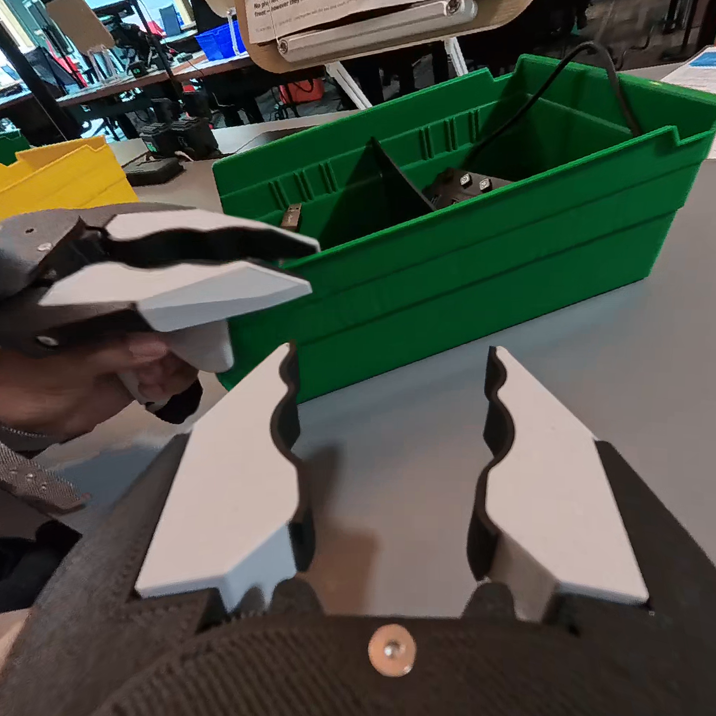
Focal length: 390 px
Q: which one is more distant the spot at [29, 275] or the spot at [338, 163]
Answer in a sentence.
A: My answer is the spot at [338, 163].
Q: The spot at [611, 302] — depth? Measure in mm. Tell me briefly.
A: Maybe 248 mm.
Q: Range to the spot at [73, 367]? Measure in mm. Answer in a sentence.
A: I'd say 202 mm.
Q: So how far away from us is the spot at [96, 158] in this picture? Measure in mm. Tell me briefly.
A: Estimated at 568 mm.
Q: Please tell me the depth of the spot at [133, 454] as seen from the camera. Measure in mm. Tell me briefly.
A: 281 mm, roughly.
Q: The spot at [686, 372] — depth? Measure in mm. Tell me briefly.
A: 197 mm, roughly.
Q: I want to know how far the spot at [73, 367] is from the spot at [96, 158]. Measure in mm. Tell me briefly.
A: Best guess: 495 mm.
